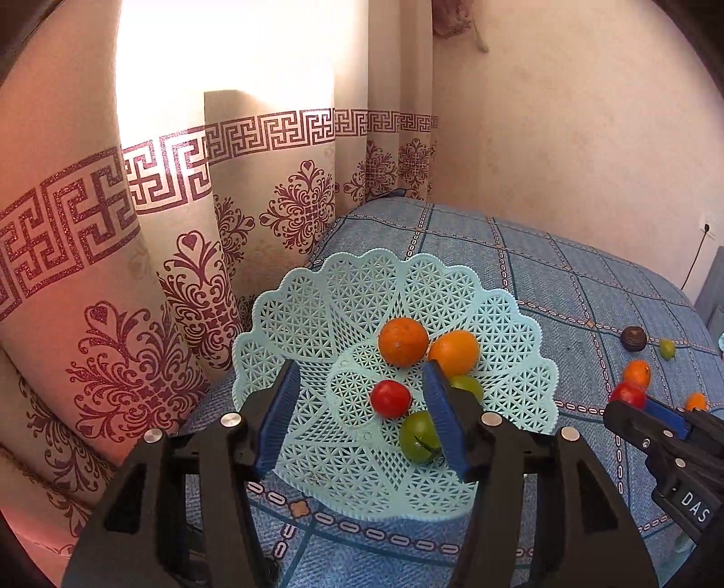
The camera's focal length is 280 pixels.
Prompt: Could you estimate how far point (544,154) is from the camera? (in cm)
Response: Somewhere near 79.6cm.

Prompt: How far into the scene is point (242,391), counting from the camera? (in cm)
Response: Approximately 13.9cm.

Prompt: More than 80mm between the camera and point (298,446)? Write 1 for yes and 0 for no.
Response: 1

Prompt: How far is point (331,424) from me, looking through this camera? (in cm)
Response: Estimated at 17.5cm.

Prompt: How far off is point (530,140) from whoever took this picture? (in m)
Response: 0.793m from the camera.

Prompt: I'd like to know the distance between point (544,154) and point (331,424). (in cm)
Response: About 115.3cm.

